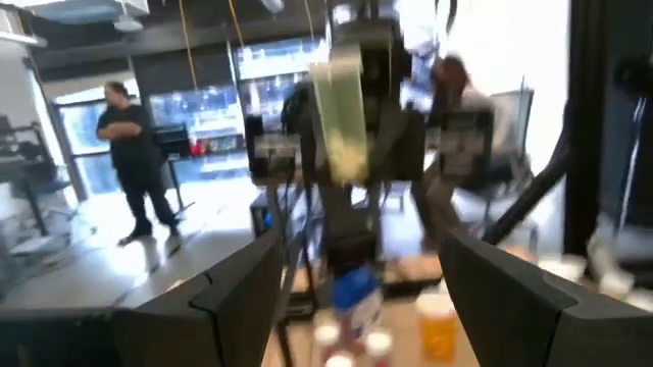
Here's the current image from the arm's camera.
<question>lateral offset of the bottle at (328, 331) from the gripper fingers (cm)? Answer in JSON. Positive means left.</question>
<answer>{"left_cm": 1.3}</answer>
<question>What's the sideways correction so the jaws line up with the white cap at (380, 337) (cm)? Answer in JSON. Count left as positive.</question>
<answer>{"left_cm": -4.1}</answer>
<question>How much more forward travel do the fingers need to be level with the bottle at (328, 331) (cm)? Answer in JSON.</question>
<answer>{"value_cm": 18.8}</answer>
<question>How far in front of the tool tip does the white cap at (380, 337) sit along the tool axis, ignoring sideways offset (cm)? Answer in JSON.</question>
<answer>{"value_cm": 16.8}</answer>
